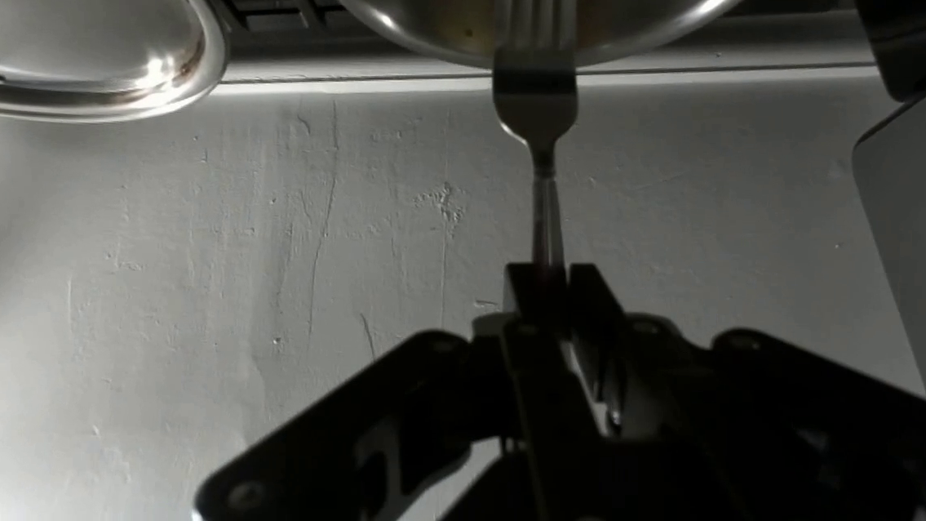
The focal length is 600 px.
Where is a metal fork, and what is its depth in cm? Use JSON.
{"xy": [534, 56], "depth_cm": 17.9}
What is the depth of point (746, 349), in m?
0.12
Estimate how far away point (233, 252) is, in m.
0.46
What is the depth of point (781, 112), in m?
0.45
